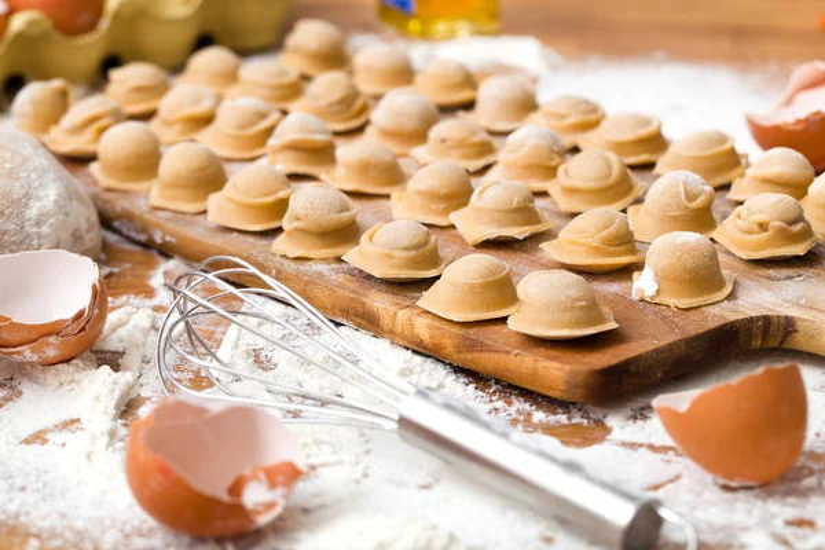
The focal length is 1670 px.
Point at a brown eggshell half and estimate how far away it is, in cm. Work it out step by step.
Location: (212, 466)
Endpoints: (127, 459), (303, 473)
Span in the image = √((303 − 127)² + (473 − 459)²) = 177 px
Real span ≈ 4.7 cm
Distance = focal length × real span ÷ span in the image = 1670 × 4.7 ÷ 177 = 44.3 cm
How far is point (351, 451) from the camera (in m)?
0.478
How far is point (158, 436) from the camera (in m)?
0.443
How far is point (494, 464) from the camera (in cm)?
44.0
